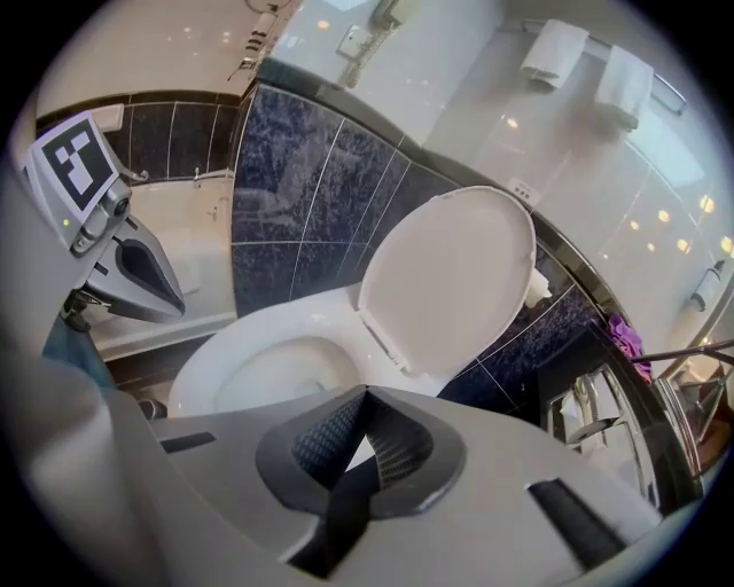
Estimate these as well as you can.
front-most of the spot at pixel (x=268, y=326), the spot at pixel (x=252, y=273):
the spot at pixel (x=268, y=326)
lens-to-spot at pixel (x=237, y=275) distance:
51.0 centimeters
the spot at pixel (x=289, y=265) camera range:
62.7 centimeters
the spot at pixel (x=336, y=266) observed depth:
80.9 centimeters
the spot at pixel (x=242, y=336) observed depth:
33.0 centimeters
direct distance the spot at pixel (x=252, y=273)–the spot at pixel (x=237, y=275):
5.2 centimeters
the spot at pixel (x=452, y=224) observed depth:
35.4 centimeters
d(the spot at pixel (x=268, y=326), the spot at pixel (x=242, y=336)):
6.5 centimeters
